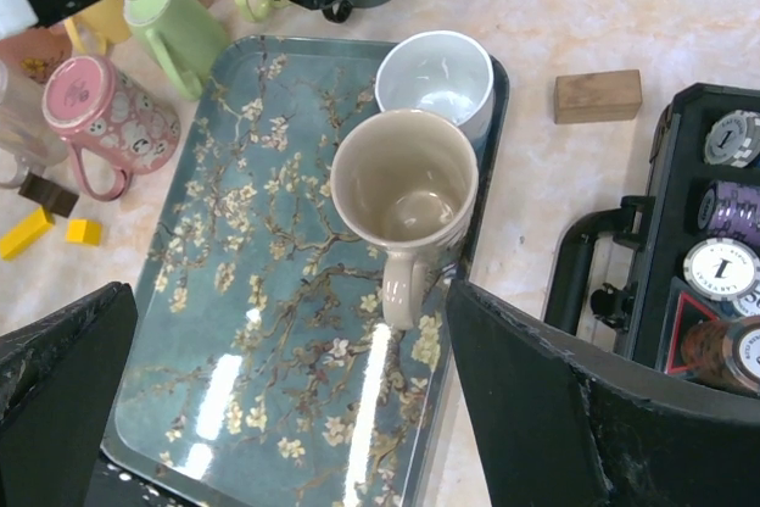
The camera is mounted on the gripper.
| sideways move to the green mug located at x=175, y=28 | 12 cm left. |
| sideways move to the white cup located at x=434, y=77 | 12 cm right. |
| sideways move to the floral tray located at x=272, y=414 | 2 cm left. |
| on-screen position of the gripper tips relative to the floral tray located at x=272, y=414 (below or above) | Above. |
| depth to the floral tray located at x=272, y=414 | 46 cm. |
